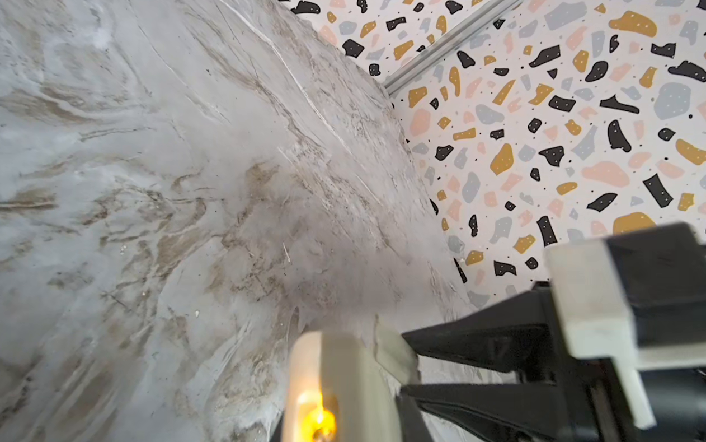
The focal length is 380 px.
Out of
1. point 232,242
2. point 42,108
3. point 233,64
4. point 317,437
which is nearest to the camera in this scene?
point 317,437

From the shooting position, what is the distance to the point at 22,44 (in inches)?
8.74

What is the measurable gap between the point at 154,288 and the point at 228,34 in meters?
0.30

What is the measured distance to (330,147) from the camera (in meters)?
0.51

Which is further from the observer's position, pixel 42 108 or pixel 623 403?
pixel 42 108

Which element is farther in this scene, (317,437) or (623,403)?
(623,403)

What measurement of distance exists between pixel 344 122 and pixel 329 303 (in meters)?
0.31

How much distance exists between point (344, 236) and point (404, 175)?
1.019 ft

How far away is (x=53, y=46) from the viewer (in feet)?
0.78

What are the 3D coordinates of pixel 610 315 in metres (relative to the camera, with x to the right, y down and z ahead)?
(0.083, 0.028, 0.125)

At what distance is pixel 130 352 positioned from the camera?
8.10 inches

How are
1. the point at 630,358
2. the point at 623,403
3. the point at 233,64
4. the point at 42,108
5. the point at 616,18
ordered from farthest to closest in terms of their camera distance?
the point at 616,18 > the point at 233,64 > the point at 42,108 > the point at 623,403 > the point at 630,358

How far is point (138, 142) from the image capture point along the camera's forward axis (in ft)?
0.86

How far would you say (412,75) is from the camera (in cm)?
87.8

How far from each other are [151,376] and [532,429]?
197 millimetres

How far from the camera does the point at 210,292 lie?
26.2cm

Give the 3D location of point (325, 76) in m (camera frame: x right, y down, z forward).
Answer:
(-0.046, -0.218, 0.601)

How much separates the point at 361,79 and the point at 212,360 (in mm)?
620

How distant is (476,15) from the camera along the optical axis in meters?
0.80

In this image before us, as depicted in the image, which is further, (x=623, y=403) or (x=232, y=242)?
(x=232, y=242)

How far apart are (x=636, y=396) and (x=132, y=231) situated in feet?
0.93

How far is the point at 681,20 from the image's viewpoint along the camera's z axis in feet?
2.15

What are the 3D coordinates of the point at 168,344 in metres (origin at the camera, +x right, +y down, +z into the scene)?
(-0.111, 0.068, 0.225)
